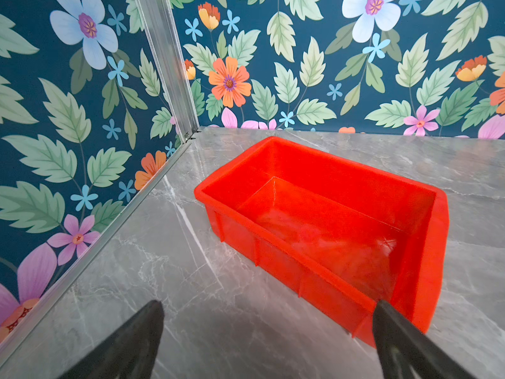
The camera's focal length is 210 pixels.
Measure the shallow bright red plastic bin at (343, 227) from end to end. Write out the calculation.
True size ~ 18.7 cm
Edge pixels: (203, 203), (441, 278)
Apparent size = sqrt((441 - 203)**2 + (278 - 203)**2) = 250 px
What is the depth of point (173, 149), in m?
0.43
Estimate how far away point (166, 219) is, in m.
0.27
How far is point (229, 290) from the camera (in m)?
0.19
